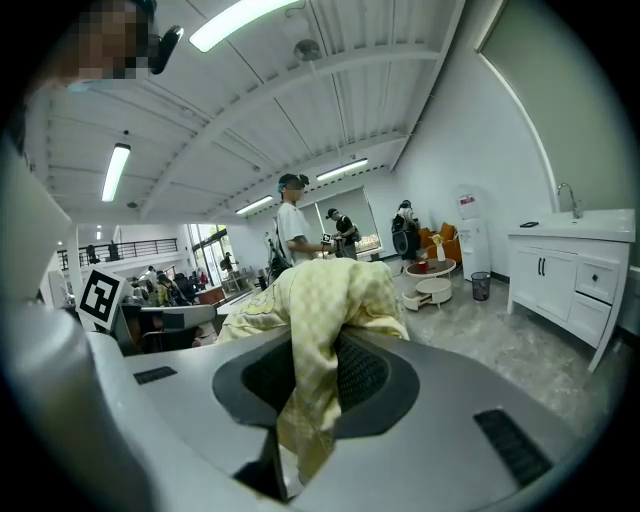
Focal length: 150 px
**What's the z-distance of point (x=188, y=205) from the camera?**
~2.84 meters

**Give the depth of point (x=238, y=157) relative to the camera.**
~2.11 meters

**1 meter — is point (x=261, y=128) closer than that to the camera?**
no

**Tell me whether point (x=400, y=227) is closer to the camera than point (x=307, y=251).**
no

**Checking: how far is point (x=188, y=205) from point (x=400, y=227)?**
~4.74 meters

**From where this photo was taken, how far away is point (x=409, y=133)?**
~2.18 meters

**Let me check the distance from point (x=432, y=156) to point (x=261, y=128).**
~2.80 meters

